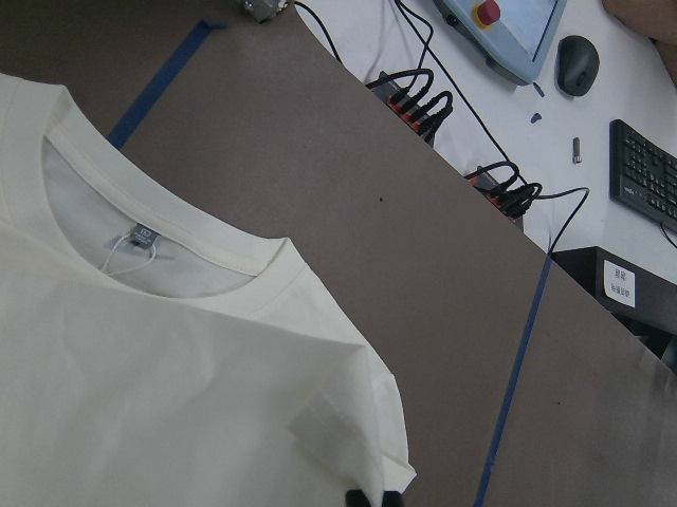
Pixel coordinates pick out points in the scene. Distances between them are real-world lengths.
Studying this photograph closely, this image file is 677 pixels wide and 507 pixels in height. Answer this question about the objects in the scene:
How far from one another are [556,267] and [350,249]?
0.273 m

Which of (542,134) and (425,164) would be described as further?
(542,134)

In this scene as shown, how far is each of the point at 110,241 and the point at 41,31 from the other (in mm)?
130

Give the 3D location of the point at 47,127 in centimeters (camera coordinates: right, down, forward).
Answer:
(-16.8, -7.4, 28.2)

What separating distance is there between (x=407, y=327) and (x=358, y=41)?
1.069ft

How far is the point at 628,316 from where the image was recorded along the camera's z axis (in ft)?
2.197

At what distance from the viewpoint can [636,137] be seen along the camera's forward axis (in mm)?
849

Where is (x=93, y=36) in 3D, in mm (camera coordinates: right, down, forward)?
(-152, -137, 304)

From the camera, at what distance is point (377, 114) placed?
1.390 feet

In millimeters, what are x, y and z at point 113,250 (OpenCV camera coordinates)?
(-135, -3, 294)

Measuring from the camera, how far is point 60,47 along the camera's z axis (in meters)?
0.292

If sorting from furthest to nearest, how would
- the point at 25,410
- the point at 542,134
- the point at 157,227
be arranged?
the point at 542,134, the point at 157,227, the point at 25,410

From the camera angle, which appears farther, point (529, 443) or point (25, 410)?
point (529, 443)

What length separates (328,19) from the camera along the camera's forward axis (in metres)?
0.520

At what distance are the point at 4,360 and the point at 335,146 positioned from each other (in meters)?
0.264

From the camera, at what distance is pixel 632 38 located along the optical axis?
93.6cm

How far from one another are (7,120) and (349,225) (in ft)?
0.764

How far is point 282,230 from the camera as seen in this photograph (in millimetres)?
359

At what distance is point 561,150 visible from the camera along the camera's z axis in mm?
746

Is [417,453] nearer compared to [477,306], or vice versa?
[417,453]

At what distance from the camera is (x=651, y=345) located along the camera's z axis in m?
0.723

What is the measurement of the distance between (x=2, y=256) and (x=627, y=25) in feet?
3.532

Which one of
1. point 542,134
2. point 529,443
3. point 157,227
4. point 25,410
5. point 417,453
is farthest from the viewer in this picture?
point 542,134
